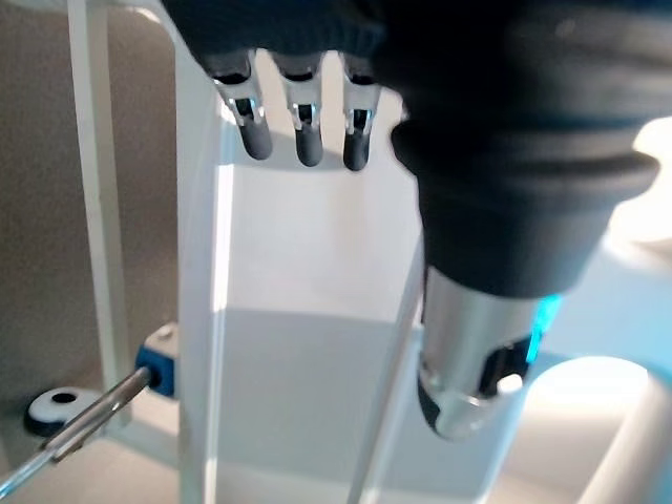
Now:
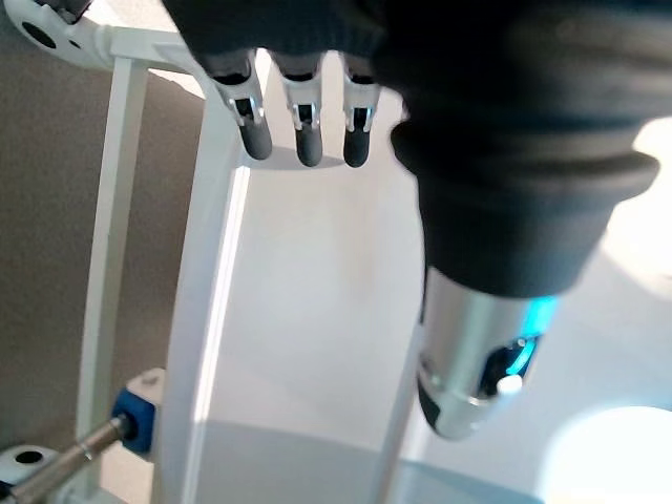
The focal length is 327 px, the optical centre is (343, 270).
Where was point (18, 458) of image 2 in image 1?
[53, 398]
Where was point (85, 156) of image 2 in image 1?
[58, 109]
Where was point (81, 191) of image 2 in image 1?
[61, 147]
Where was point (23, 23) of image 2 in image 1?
out of view
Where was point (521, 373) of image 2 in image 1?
on the gripper
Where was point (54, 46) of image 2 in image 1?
out of view
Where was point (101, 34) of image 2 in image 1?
out of view
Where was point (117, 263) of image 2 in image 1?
[112, 223]
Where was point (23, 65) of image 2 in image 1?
out of view
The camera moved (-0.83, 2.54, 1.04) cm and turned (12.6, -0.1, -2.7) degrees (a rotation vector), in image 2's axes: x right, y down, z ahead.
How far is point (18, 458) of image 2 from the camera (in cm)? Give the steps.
Match in image 1: (53, 398)
Lens distortion: small
Corrected for the turn = (53, 398) rotated by (-12.6, 0.1, 2.7) degrees = (12, 474)
Parallax in y = 474 - 458 = 16 px
Pixels from centre = 474 - 270 = 204 px
Depth = (focal length * move down - pixels from centre * move ahead) / parallax = (327 * 2.54 - 204 * 1.04) / 16 = (830.58 - 212.16) / 16 = 618.42 / 16 = 38.7 cm
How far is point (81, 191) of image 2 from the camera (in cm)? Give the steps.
Match in image 1: (61, 147)
Lens distortion: small
Corrected for the turn = (61, 147) rotated by (-12.6, 0.1, 2.7) degrees = (83, 212)
Parallax in y = 212 - 191 = 21 px
Pixels from centre = 212 - 270 = -58 px
Depth = (focal length * move down - pixels from centre * move ahead) / parallax = (327 * 2.54 - (-58) * 1.04) / 21 = (830.58 - (-60.32)) / 21 = 890.9 / 21 = 42.4 cm
